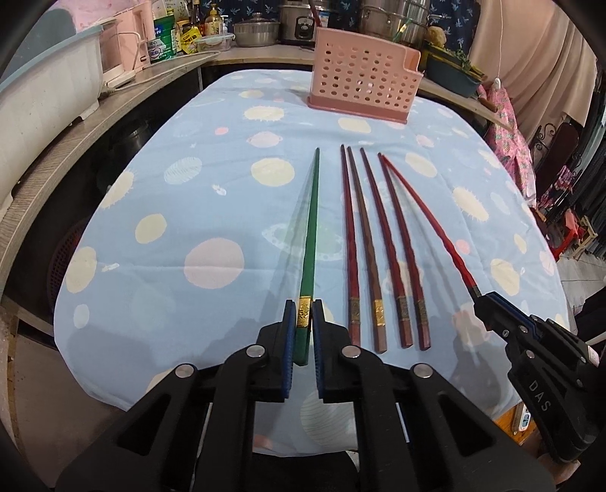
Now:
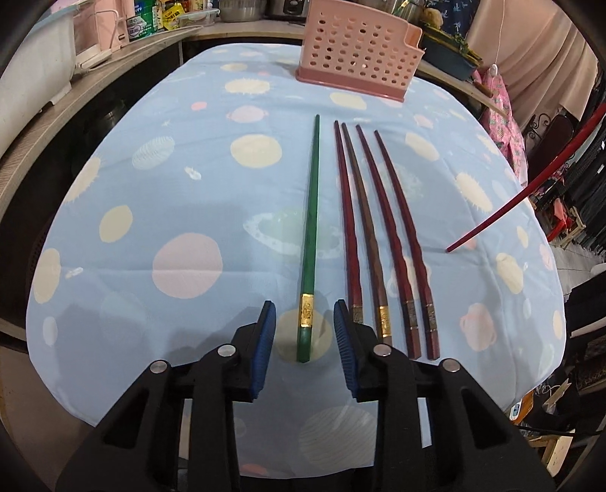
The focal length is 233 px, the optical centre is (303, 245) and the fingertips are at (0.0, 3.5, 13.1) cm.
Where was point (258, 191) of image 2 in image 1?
[275, 205]
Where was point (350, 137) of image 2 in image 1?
[354, 159]
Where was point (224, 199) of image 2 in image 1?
[246, 211]
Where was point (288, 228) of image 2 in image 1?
[300, 235]
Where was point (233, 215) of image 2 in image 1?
[253, 225]
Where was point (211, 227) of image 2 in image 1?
[234, 233]
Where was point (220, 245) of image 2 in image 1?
[242, 248]
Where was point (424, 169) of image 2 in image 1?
[421, 185]
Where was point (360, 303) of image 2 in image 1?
[357, 297]
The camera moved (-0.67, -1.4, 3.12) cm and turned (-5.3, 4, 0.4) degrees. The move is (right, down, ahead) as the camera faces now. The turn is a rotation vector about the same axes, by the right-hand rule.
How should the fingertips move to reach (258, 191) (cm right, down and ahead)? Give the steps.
In image 1: (275, 205)
Lens distortion: small
With the camera's turn undone = (275, 205) rotated by (5.3, -4, -0.4) degrees = (257, 182)
Shift in y = 182 − 191 = -9 px, too small to triangulate
Depth ≈ 17.0 cm
Right of the camera ≈ -3.4 cm
Down from the camera ≈ -4.1 cm
Offset = (right, down, depth) − fingertips = (-3.4, -4.1, 17.0) − (0.0, 3.5, 13.1) = (-3.4, -7.6, 3.9) cm
Would closing now pinch that exact spot? no
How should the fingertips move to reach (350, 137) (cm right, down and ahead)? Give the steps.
In image 1: (354, 159)
Lens distortion: small
With the camera's turn undone = (354, 159) rotated by (5.3, -4, -0.4) degrees = (338, 135)
Shift in x = 338 − 350 = -12 px
Pixels from centre = 338 − 303 = 35 px
Depth = (focal length × move right − pixels from centre × move ahead) ÷ shift = (233 × (-0.67) − 35 × 3.12) ÷ (-12) = (-156.11 − 109.2) ÷ (-12) = -265.31 ÷ (-12) = 22.1 cm
Right of the camera ≈ 4.8 cm
Down from the camera ≈ -11.2 cm
Offset = (right, down, depth) − fingertips = (4.8, -11.2, 22.1) − (0.0, 3.5, 13.1) = (4.8, -14.7, 9.0) cm
Would closing now pinch that exact spot? no
